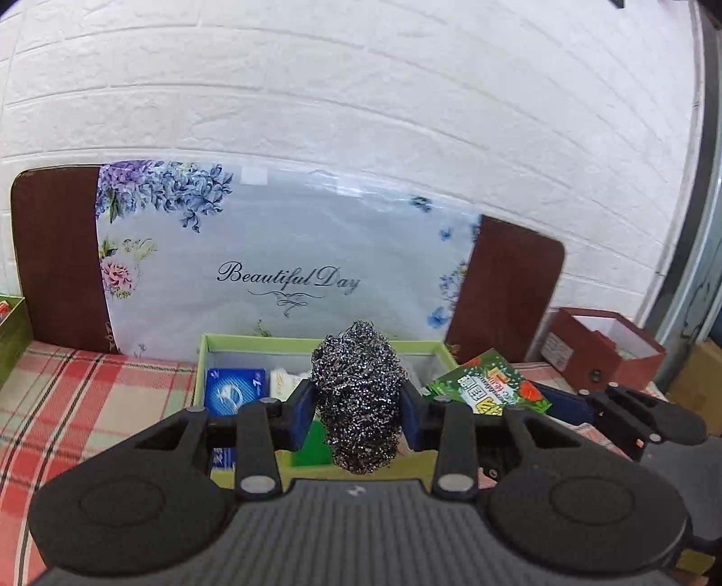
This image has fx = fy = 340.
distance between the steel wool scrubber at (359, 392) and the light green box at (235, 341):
23.3 centimetres.
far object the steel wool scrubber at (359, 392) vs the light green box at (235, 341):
The light green box.
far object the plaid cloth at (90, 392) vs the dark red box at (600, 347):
The dark red box.
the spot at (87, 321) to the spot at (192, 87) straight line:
32.0 centimetres.
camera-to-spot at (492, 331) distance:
51.7 centimetres.
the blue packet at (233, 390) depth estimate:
26.8 centimetres.
